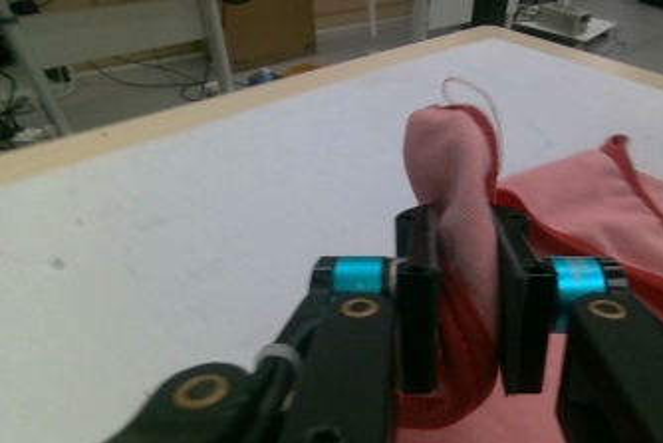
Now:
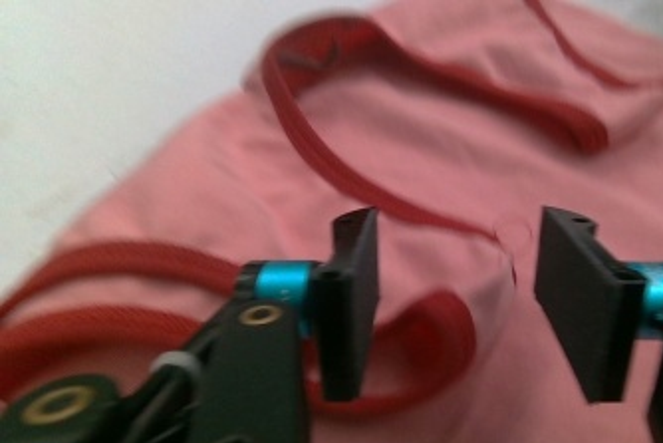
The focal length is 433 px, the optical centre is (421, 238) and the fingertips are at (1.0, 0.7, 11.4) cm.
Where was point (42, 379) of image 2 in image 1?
out of view
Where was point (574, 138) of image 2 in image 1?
out of view
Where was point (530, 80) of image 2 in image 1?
[642, 258]
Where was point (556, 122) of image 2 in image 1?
out of view
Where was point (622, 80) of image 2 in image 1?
out of view
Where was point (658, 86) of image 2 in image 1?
out of view
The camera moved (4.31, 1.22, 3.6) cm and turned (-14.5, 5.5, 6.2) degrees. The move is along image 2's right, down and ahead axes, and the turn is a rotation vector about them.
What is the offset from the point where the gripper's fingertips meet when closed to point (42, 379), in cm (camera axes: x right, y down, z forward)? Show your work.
Same point in image 1: out of view, so can't triangulate
Estimated depth ≈ 9.9 cm
Right of the camera = (x - centre x) * depth / focal length = (42 - 421) * 9.9 / 433 = -8.7 cm
Down from the camera = (y - centre y) * depth / focal length = (379 - 238) * 9.9 / 433 = 3.2 cm
Offset = (right, down, depth) - fingertips = (-8.7, 3.2, 9.9) - (1.0, 0.7, 11.4) = (-9.7, 2.5, -1.5) cm
Would the fingertips close on that exact spot? no
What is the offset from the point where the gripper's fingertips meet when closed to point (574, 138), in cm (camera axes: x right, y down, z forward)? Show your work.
Same point in image 1: out of view, so can't triangulate
Estimated depth ≈ 18.3 cm
Right of the camera = (x - centre x) * depth / focal length = (574 - 421) * 18.3 / 433 = 6.5 cm
Down from the camera = (y - centre y) * depth / focal length = (138 - 238) * 18.3 / 433 = -4.2 cm
Offset = (right, down, depth) - fingertips = (6.5, -4.2, 18.3) - (1.0, 0.7, 11.4) = (5.5, -4.9, 6.9) cm
Would the fingertips close on that exact spot? no
